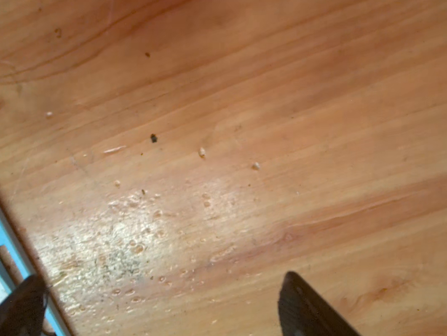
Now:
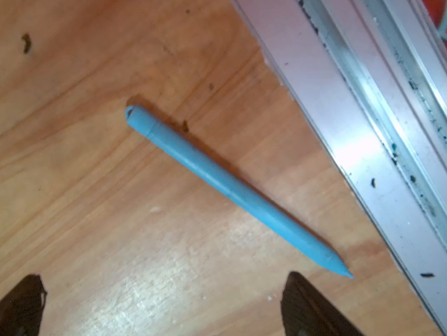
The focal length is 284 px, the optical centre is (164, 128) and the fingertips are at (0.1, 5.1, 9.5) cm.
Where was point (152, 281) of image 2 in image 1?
[372, 130]
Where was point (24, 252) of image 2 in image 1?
[271, 59]
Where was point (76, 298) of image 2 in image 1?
[295, 126]
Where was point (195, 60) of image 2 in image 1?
out of view
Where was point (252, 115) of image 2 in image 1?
out of view
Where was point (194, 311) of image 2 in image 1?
[391, 171]
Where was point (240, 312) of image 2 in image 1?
[426, 183]
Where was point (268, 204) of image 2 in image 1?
out of view
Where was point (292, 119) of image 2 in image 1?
out of view
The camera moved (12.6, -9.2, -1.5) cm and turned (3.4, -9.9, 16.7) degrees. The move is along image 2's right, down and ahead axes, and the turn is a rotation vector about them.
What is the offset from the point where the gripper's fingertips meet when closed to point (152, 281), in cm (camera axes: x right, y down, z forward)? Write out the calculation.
Match in image 1: (372, 130)
Lens distortion: small
Without the rotation = (372, 130) rotated by (-3.4, 9.9, -16.7) degrees = (450, 71)
Parallax in x = 450 − 152 = 298 px
Pixels from centre = 450 − 164 = 286 px
Depth = (focal length × move right − pixels from centre × move ahead) ÷ parallax = (284 × 12.6 − 286 × (-1.5)) ÷ 298 = (3578.4 − (-429)) ÷ 298 = 4007.4 ÷ 298 = 13.4 cm
Right of the camera ≈ -0.6 cm
Down from the camera ≈ 6.7 cm
From the fingertips = (right, down, depth) − fingertips = (-0.6, 6.7, 13.4) − (0.1, 5.1, 9.5) = (-0.7, 1.6, 3.9) cm
Would the fingertips close on that exact spot? no
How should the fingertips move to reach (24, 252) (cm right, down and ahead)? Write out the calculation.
Match in image 1: (271, 59)
Lens distortion: small
Without the rotation = (271, 59) rotated by (-3.4, 9.9, -16.7) degrees = (304, 35)
Parallax in x = 304 − 24 = 280 px
Pixels from centre = 304 − 164 = 140 px
Depth = (focal length × move right − pixels from centre × move ahead) ÷ parallax = (284 × 12.6 − 140 × (-1.5)) ÷ 280 = (3578.4 − (-210)) ÷ 280 = 3788.4 ÷ 280 = 13.5 cm
Right of the camera ≈ -6.7 cm
Down from the camera ≈ 5.5 cm
From the fingertips = (right, down, depth) − fingertips = (-6.7, 5.5, 13.5) − (0.1, 5.1, 9.5) = (-6.8, 0.4, 4.0) cm
Would the fingertips close on that exact spot? no
